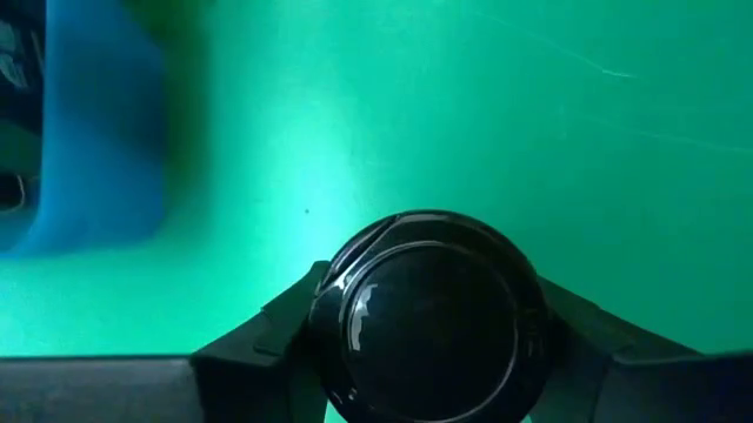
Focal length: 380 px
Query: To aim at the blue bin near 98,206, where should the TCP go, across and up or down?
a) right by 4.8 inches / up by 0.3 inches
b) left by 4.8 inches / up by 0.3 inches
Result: b) left by 4.8 inches / up by 0.3 inches
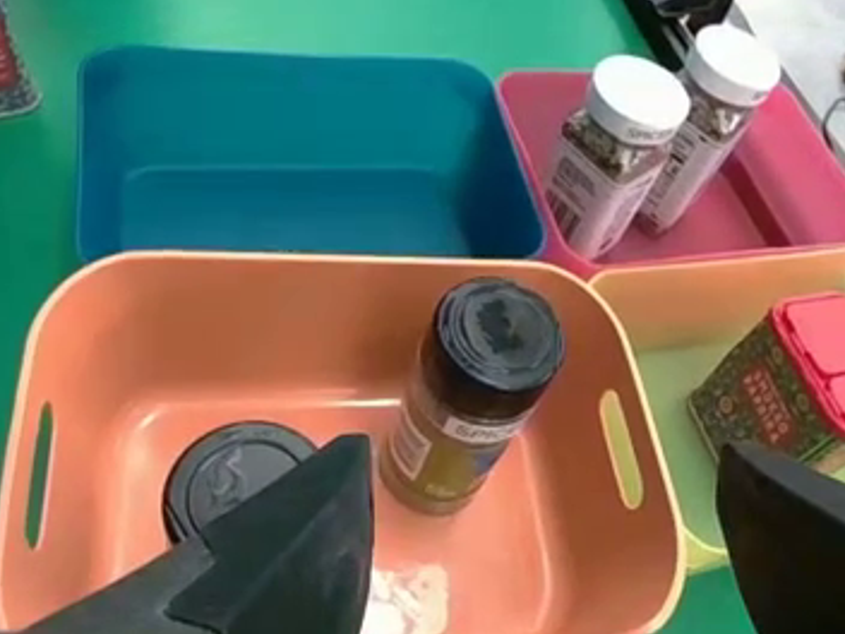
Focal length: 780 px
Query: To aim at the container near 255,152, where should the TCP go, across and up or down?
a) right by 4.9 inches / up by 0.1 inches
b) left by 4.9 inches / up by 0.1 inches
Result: b) left by 4.9 inches / up by 0.1 inches
